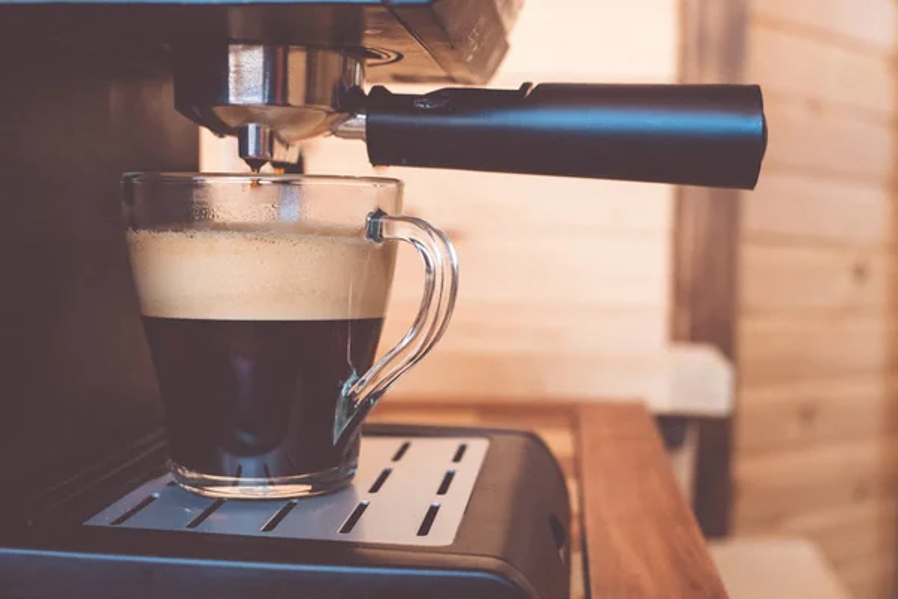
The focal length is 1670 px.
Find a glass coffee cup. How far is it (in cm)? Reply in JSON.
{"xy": [273, 321], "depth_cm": 46.7}
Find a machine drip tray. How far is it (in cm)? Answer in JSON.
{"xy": [355, 511], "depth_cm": 46.7}
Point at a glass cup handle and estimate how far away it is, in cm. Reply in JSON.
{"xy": [421, 325], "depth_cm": 47.6}
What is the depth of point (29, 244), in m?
0.473
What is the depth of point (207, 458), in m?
0.483
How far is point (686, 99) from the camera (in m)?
0.451
